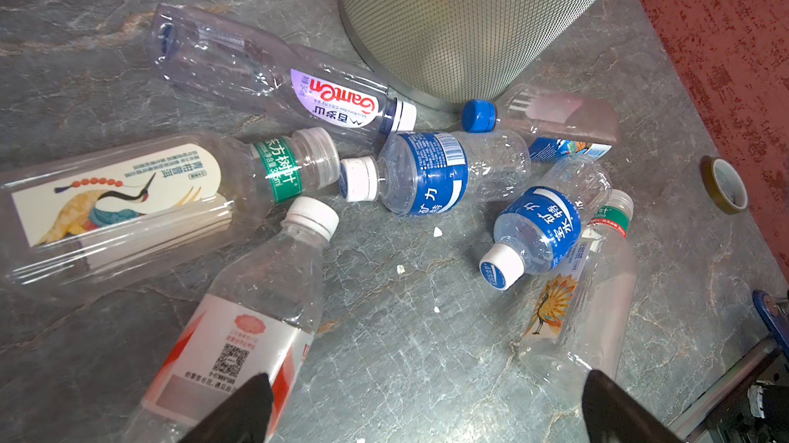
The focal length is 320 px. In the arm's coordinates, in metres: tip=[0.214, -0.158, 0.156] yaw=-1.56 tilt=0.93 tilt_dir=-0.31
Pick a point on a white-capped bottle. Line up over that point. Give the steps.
White-capped bottle: pixel (91, 222)
Where the gripper would land: (341, 370)
Offset right in the picture ~ -0.130 m
Offset up in the picture ~ 0.063 m
Picture right, in the arm's axes = (cos(yaw), sin(yaw)) = (cos(-1.56), sin(-1.56)) = (0.011, -1.000)
Picture up, in the arm's axes = (-sin(yaw), cos(yaw)) = (1.000, 0.011)
Move = offset right * picture right + offset up * picture up = -0.130 * (0.011, -1.000) + 0.063 * (1.000, 0.011) = (0.062, 0.131) m
Goal = tip + move = (0.214, -0.158) + (0.062, 0.131) = (0.276, -0.027) m
Distance to move = sqrt(0.062**2 + 0.131**2) = 0.145 m
Lined up already (within 0.02 m)? 0.145 >= 0.02, so no
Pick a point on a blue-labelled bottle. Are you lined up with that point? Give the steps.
Blue-labelled bottle: pixel (428, 170)
Where the gripper would land: (341, 370)
Offset right in the picture ~ 0.040 m
Offset up in the picture ~ 0.124 m
Picture right, in the arm's axes = (cos(yaw), sin(yaw)) = (cos(-1.56), sin(-1.56)) = (0.011, -1.000)
Picture up, in the arm's axes = (-sin(yaw), cos(yaw)) = (1.000, 0.011)
Move = offset right * picture right + offset up * picture up = 0.040 * (0.011, -1.000) + 0.124 * (1.000, 0.011) = (0.124, -0.039) m
Goal = tip + move = (0.214, -0.158) + (0.124, -0.039) = (0.338, -0.197) m
Distance to move = sqrt(0.124**2 + (-0.039)**2) = 0.130 m
Lined up (within 0.02 m)? 0.130 >= 0.02, so no
